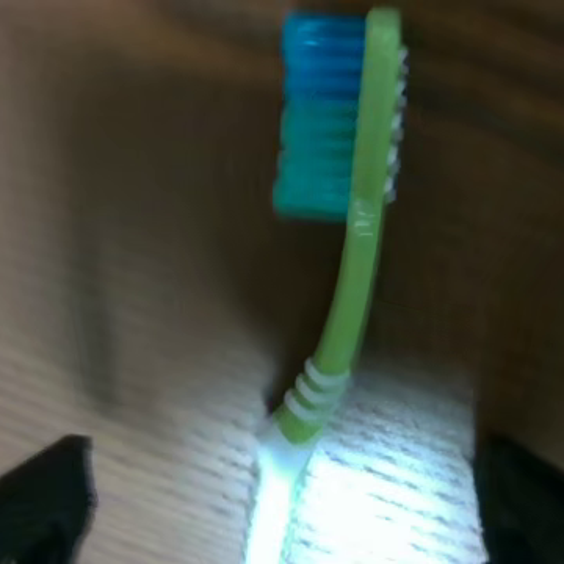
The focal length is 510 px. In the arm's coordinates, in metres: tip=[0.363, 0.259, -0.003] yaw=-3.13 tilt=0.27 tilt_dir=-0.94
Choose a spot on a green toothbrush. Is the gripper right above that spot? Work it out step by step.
Green toothbrush: pixel (343, 52)
Going straight down, the gripper lands at: (270, 462)
Error right in the image ≈ 0.011 m
Error up in the image ≈ 0.071 m
Image right, in the arm's axes = (cos(yaw), sin(yaw)) = (cos(-3.13), sin(-3.13)) = (-1.000, -0.012)
Image up, in the arm's axes = (-sin(yaw), cos(yaw)) = (0.012, -1.000)
Move = error right × image right + error up × image up = 0.011 × (-1.000, -0.012) + 0.071 × (0.012, -1.000) = (-0.010, -0.071) m
New position = tip + move = (0.363, 0.259) + (-0.010, -0.071) = (0.353, 0.188) m
Length of the move = √((-0.010)² + (-0.071)²) = 0.072 m
Lined up (within 0.02 m)? 0.072 ≥ 0.02, so no
